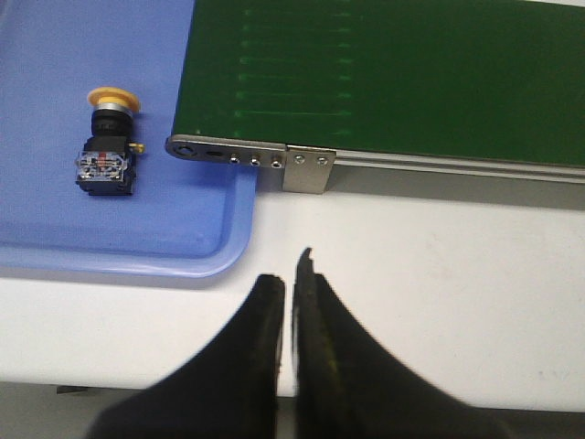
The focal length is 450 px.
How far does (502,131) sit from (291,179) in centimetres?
15.4

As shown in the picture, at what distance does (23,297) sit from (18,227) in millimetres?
54

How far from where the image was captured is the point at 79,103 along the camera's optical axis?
0.377 metres

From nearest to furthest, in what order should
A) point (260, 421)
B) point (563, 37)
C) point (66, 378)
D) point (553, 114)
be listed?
1. point (260, 421)
2. point (66, 378)
3. point (553, 114)
4. point (563, 37)

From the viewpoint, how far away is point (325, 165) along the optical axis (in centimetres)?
31.9

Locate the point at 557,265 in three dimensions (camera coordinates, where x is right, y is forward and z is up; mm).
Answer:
(210, 359, -53)

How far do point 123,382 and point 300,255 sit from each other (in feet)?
0.489

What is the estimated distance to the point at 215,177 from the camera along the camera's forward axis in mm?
362

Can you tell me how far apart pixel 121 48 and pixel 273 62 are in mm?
160

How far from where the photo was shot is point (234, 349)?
0.078 m

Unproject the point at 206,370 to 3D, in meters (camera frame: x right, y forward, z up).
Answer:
(-0.014, 0.071, -0.027)

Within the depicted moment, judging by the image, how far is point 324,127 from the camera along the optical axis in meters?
0.309

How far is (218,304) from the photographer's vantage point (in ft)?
1.067

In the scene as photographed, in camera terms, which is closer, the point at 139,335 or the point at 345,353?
the point at 345,353

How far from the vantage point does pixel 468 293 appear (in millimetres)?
345

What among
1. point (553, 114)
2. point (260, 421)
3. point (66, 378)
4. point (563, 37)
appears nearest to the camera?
point (260, 421)

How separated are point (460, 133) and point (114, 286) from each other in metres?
0.267

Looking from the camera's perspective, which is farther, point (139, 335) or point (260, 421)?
point (139, 335)

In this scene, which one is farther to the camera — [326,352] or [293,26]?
[293,26]

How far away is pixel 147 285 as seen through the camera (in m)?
0.325

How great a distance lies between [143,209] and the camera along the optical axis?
1.137 ft

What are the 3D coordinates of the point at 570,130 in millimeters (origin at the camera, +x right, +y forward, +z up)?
(197, 321, 49)

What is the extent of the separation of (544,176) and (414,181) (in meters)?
0.095
